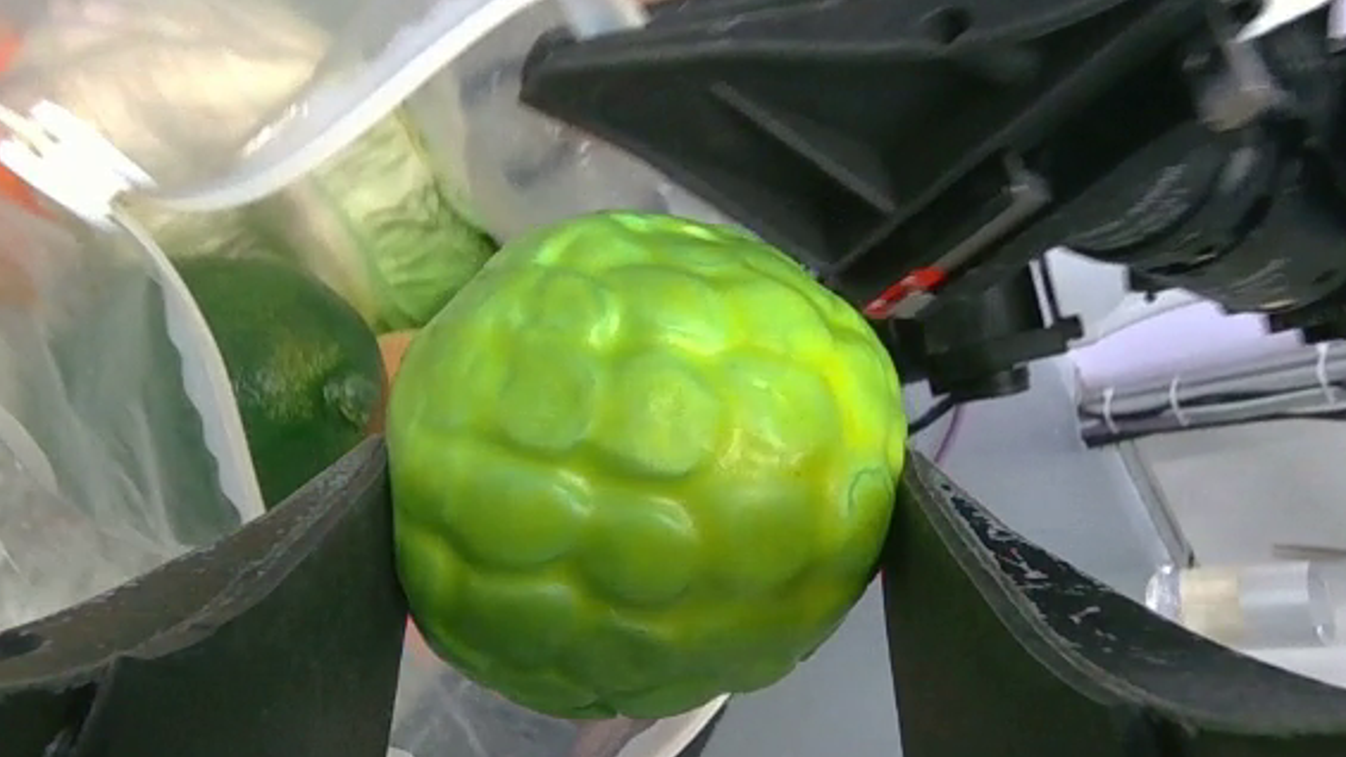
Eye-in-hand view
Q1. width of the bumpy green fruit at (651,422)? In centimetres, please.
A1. Around 6.1 centimetres, I'd say.

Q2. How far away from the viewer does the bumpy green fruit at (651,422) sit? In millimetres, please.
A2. I'd say 112 millimetres.

